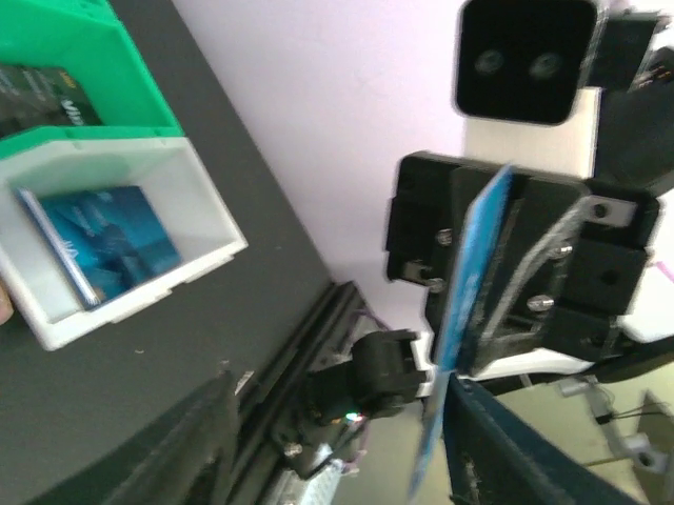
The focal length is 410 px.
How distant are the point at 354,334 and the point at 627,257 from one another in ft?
1.872

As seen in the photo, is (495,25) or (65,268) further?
(65,268)

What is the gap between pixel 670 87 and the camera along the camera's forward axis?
18.8 centimetres

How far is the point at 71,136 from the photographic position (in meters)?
0.279

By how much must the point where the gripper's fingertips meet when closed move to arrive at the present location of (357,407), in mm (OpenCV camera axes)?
(20, 133, 345)

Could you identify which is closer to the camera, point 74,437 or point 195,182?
point 74,437

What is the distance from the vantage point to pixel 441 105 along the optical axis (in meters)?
0.671

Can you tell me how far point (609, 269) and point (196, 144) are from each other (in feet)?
1.637

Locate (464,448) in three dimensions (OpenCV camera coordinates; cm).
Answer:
(2.6, 4.0, 8.3)

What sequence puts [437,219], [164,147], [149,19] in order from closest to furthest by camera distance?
[437,219]
[164,147]
[149,19]

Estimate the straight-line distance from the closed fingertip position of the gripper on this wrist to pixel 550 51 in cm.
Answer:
12.5

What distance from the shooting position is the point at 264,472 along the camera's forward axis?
39.5 cm

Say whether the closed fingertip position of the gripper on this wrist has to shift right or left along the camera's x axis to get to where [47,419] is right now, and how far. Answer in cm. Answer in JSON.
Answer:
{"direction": "left", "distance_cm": 19.1}

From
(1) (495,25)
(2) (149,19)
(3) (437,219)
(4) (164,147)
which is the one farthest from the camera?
(2) (149,19)

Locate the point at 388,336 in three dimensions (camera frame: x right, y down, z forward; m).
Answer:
(0.055, 0.091, 0.452)

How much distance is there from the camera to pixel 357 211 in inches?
29.95

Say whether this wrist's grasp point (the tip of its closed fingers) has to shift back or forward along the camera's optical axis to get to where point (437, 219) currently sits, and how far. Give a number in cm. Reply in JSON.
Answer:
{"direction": "forward", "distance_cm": 7.9}

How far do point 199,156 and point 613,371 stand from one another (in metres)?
0.536

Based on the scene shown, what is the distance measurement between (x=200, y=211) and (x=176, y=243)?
42 mm

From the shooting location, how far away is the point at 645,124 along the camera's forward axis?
19.2 centimetres

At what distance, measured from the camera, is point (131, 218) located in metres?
0.373

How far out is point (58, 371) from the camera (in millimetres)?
280

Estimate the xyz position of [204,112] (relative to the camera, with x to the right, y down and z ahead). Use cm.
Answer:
(-19.2, -20.5, 58.3)

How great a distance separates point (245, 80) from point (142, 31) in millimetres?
221

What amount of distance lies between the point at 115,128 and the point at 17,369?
0.185m

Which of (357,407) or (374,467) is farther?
(374,467)

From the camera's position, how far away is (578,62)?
0.128 m
